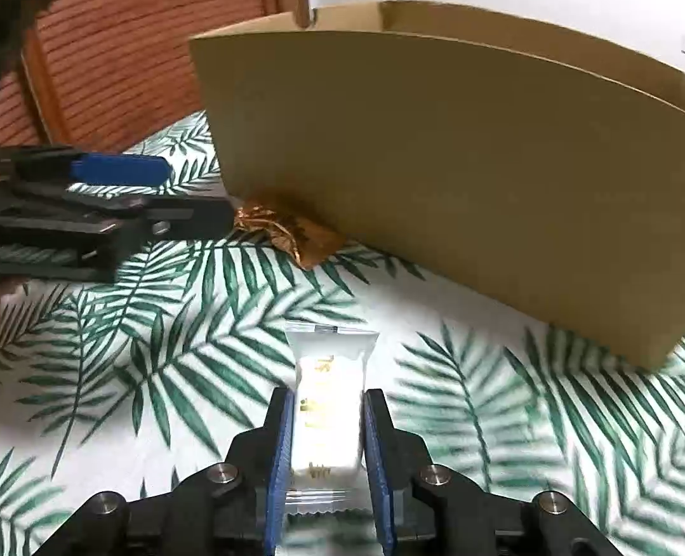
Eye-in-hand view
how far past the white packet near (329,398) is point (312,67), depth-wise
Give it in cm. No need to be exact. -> About 5cm
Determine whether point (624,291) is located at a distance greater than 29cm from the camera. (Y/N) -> N
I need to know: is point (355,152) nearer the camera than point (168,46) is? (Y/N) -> Y
